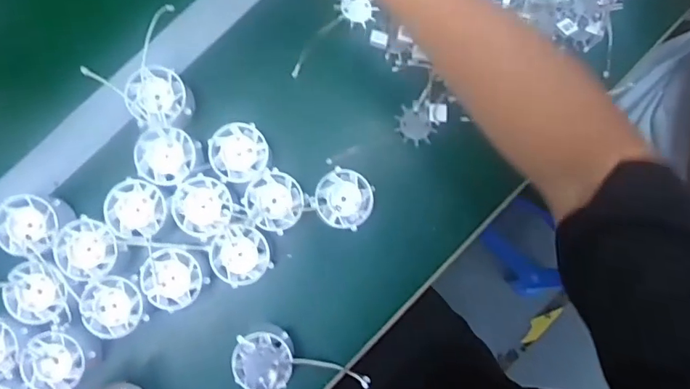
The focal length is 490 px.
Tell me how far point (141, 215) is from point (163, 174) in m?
0.039

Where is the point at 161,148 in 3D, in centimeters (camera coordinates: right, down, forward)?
(-15.5, -3.9, 42.0)

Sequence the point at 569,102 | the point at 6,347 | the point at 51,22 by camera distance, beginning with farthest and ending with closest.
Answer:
the point at 51,22 > the point at 6,347 > the point at 569,102

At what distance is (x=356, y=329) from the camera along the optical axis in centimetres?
45.9

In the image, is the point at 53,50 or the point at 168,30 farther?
the point at 53,50

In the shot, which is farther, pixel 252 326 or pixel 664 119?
pixel 664 119

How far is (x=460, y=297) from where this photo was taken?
1.235m

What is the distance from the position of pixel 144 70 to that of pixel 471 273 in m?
0.976

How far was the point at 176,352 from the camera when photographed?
0.477 metres

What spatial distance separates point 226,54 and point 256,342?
256 millimetres

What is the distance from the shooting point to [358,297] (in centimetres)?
46.5

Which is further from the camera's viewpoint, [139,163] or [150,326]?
[150,326]

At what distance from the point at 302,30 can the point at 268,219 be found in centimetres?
17.6

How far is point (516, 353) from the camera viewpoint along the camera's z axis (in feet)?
3.832

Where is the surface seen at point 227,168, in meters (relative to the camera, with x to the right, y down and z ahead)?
(-0.100, -0.022, 0.423)

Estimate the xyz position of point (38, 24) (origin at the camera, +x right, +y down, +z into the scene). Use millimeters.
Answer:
(-322, -178, 521)

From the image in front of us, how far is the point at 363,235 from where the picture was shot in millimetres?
472

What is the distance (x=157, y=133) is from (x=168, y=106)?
2.5 cm

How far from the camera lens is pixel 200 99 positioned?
1.483 feet

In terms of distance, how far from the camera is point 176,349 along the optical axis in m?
0.476

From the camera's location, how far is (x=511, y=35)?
31.7 cm

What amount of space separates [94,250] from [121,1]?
300 millimetres

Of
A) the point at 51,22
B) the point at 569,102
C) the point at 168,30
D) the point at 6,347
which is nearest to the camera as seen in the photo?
the point at 569,102
